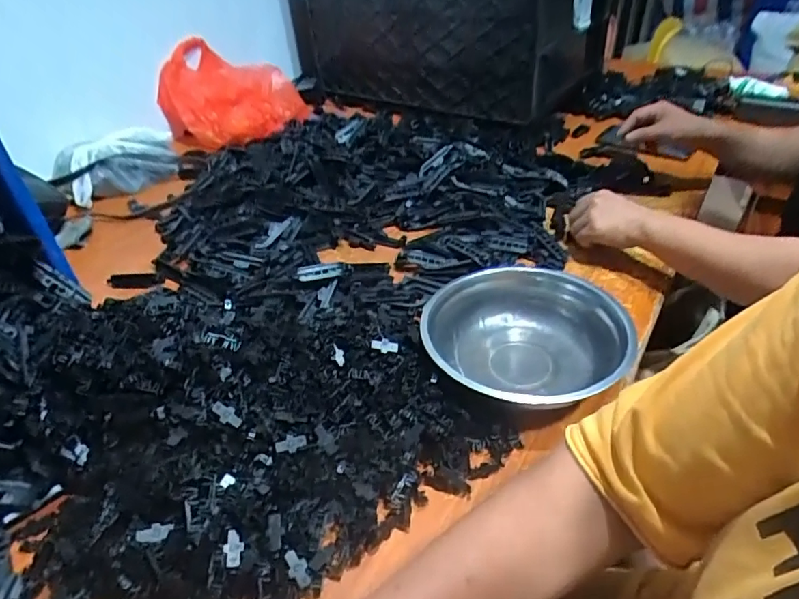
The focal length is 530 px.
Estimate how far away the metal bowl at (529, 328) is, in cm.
54.6
